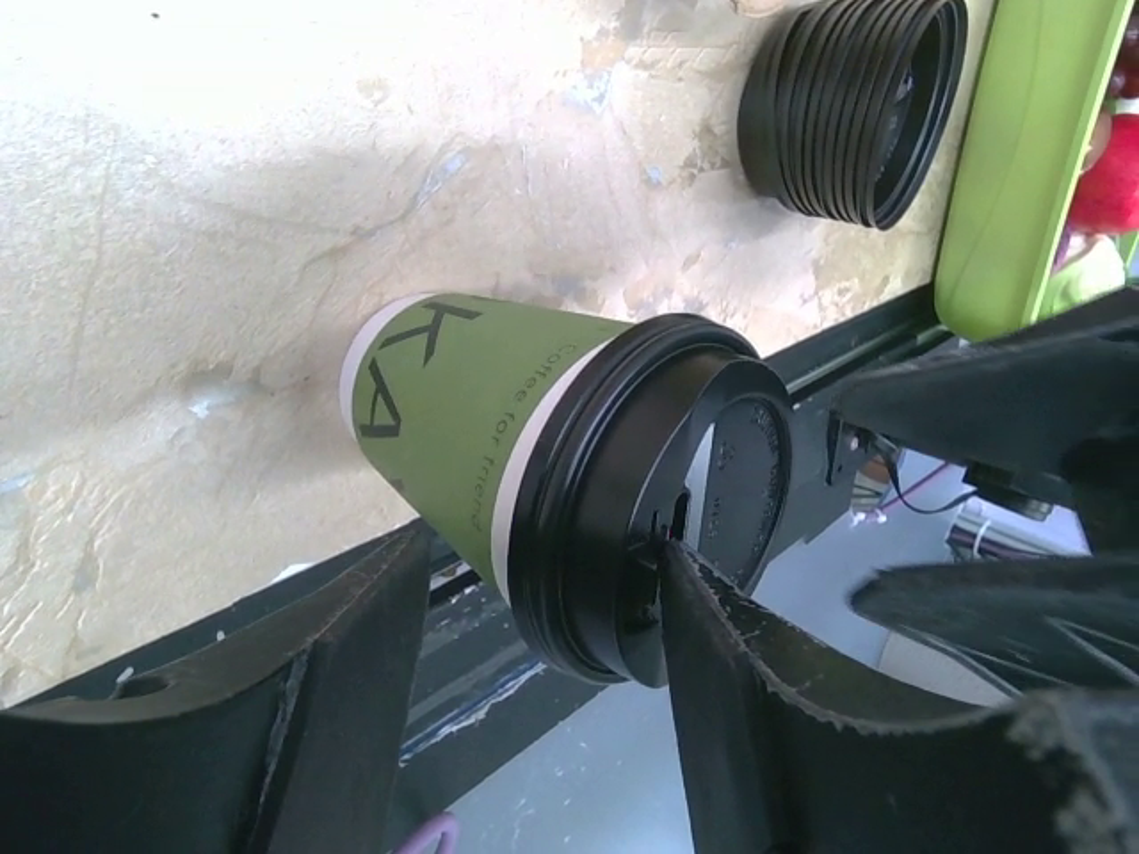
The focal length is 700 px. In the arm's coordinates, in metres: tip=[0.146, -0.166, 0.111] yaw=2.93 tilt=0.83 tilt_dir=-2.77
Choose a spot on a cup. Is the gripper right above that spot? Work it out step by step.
Cup: pixel (468, 418)
Where the gripper would land: (542, 547)
Gap right in the picture ≈ 0.002 m
Gap up in the picture ≈ 0.021 m
Picture right, in the arm's axes = (cos(yaw), sin(yaw)) = (cos(2.93), sin(2.93)) = (-0.978, 0.210)
Picture up, in the arm's axes = (-sin(yaw), cos(yaw)) = (-0.210, -0.978)
Move = gap right × picture right + gap up × picture up = 0.002 × (-0.978, 0.210) + 0.021 × (-0.210, -0.978) = (-0.006, -0.020) m
New position = tip + move = (0.146, -0.166) + (-0.006, -0.020) = (0.140, -0.186) m
Length of the move = √((-0.006)² + (-0.020)²) = 0.021 m
Lined up (within 0.02 m)? 0.021 ≥ 0.02, so no
